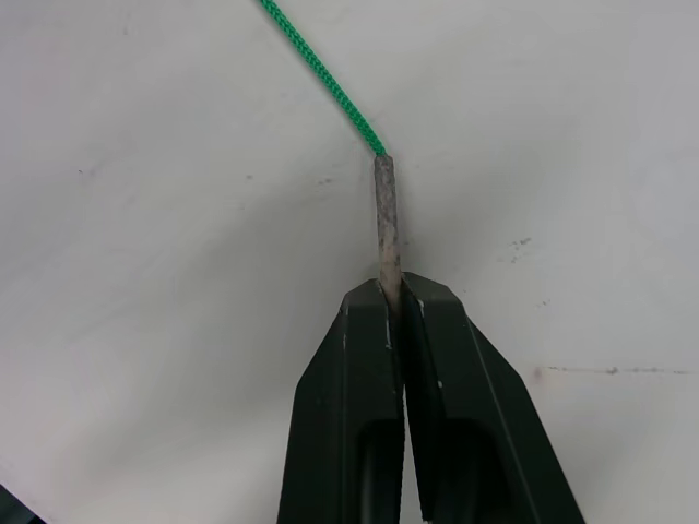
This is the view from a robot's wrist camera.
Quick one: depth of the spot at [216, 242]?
about 10.2 cm

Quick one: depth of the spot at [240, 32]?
about 10.0 cm

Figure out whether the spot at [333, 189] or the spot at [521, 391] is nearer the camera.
the spot at [521, 391]

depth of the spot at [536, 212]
about 10.6 cm

